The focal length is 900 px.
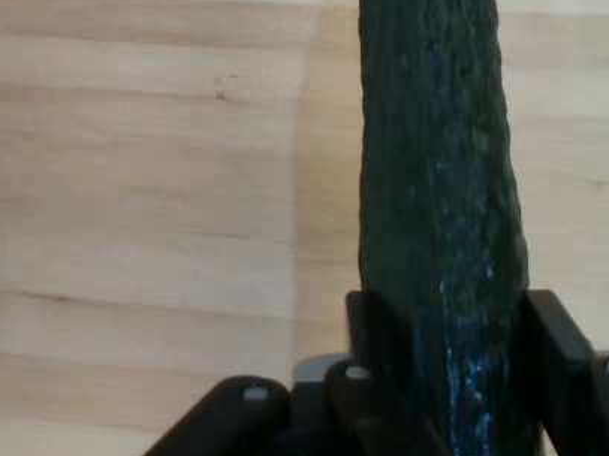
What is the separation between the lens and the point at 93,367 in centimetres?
35.2

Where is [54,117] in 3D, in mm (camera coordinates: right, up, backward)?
(-108, 48, -388)

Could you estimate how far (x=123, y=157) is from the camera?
1.243 feet

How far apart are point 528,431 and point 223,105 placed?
0.247m

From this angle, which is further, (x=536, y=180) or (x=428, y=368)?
(x=536, y=180)

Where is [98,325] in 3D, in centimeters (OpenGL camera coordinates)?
(-8.1, -3.8, -35.7)

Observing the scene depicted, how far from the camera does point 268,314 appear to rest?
1.155ft

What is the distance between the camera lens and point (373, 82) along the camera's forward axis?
0.190m

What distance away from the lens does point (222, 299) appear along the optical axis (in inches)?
14.00

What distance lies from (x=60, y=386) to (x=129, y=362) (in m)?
0.028

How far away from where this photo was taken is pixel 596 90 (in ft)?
1.216

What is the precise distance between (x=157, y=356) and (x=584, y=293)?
6.43 inches

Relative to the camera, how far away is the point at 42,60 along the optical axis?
39.7 centimetres

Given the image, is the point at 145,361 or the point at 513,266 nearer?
the point at 513,266

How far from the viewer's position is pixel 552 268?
34.9 cm

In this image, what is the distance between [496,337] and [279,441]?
2.03 inches

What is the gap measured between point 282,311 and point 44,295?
0.315 ft

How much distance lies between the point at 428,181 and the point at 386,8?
4.0cm

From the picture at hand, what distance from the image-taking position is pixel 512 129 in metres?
0.369

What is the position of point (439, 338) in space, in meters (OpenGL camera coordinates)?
(0.024, -0.020, -0.164)

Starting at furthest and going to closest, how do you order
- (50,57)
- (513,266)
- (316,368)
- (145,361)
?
(50,57)
(145,361)
(513,266)
(316,368)

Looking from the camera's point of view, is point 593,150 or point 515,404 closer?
point 515,404

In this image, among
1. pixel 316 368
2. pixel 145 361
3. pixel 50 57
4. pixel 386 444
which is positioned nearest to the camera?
pixel 386 444
